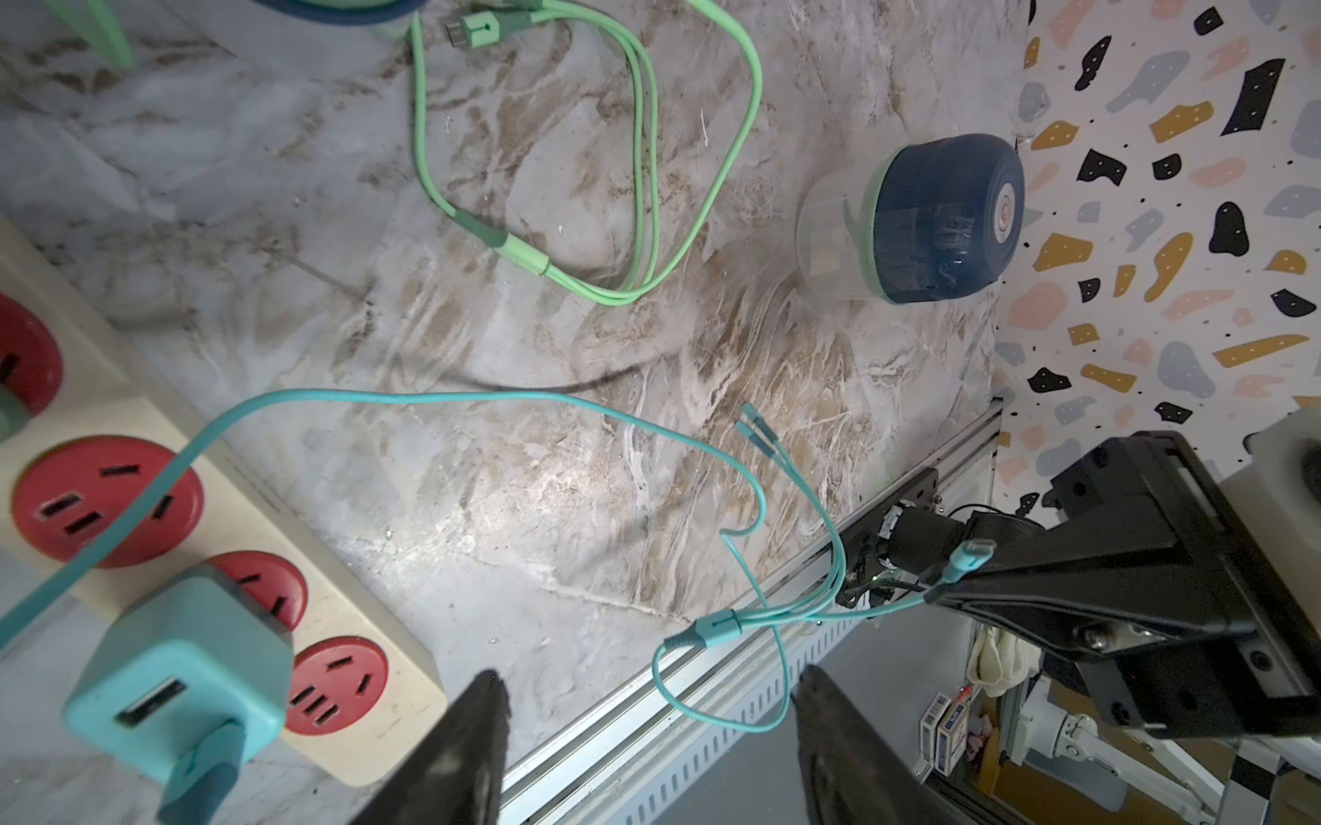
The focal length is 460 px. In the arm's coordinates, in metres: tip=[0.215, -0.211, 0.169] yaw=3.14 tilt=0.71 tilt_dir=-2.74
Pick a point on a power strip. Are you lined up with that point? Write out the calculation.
Power strip: at (112, 397)
Going straight down, the gripper lands at: (443, 487)
Offset right in the picture ≈ -0.090 m
Offset up in the picture ≈ 0.052 m
Picture right, in the arm's axes = (cos(yaw), sin(yaw)) = (cos(3.14), sin(3.14)) = (-1.000, 0.002)
Picture up, in the arm's axes = (-sin(yaw), cos(yaw)) = (-0.002, -1.000)
Move = offset right × picture right + offset up × picture up = -0.090 × (-1.000, 0.002) + 0.052 × (-0.002, -1.000) = (0.090, -0.052) m
Goal = tip + move = (0.215, -0.211) + (0.090, -0.052) = (0.305, -0.263) m
Length of the move = √(0.090² + (-0.052)²) = 0.104 m
Lined up (within 0.02 m)? 0.104 ≥ 0.02, so no
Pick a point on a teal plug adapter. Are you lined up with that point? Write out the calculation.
Teal plug adapter: at (181, 694)
Going straight down, the gripper lands at: (443, 487)
Offset right in the picture ≈ -0.081 m
Offset up in the picture ≈ -0.013 m
Picture right, in the arm's axes = (cos(yaw), sin(yaw)) = (cos(3.14), sin(3.14)) = (-1.000, 0.002)
Picture up, in the arm's axes = (-sin(yaw), cos(yaw)) = (-0.002, -1.000)
Move = offset right × picture right + offset up × picture up = -0.081 × (-1.000, 0.002) + (-0.013) × (-0.002, -1.000) = (0.081, 0.013) m
Goal = tip + move = (0.215, -0.211) + (0.081, 0.013) = (0.296, -0.198) m
Length of the move = √(0.081² + 0.013²) = 0.082 m
Lined up (within 0.02 m)? 0.082 ≥ 0.02, so no
